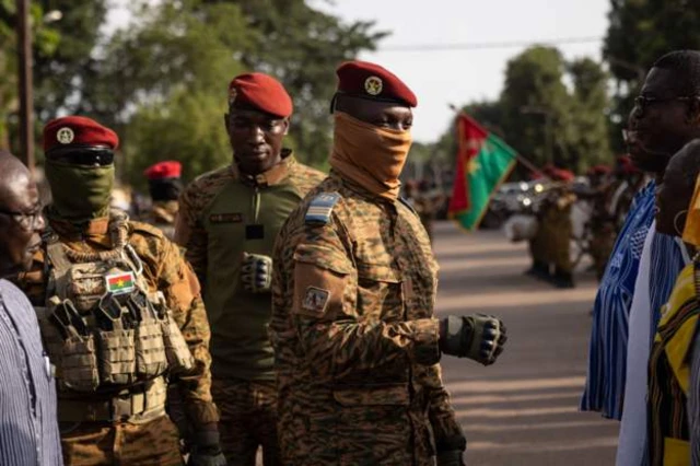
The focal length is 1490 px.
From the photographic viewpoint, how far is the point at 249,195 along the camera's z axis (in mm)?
6145

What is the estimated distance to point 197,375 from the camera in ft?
15.9

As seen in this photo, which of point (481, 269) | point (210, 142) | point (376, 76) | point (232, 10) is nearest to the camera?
point (376, 76)

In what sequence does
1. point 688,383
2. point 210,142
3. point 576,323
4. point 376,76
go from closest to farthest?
point 688,383 → point 376,76 → point 576,323 → point 210,142

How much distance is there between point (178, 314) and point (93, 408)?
475 mm

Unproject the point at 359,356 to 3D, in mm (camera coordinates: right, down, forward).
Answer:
(26, 338, 4082)

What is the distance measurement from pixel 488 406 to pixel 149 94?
156 ft

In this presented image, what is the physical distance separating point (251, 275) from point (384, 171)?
1625 mm

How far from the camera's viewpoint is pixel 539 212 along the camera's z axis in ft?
78.3

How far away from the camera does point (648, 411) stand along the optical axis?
388cm

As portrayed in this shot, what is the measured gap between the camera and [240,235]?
20.0 ft

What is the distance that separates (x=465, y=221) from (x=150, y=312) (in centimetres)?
1646

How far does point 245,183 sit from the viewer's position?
6.19 m

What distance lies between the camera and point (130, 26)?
5541 cm

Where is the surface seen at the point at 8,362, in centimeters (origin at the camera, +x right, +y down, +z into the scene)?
(-79, 30, 343)

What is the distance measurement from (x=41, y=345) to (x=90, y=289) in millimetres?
816

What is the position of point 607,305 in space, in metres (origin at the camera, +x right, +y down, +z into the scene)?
(0.92, 0.26, 5.31)

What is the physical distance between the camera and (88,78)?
169 ft

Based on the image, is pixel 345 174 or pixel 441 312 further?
pixel 441 312

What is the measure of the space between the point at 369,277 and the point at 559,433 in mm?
5628

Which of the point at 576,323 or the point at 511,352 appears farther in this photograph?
the point at 576,323

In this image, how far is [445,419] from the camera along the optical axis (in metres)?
4.48

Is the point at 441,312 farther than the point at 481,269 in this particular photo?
No
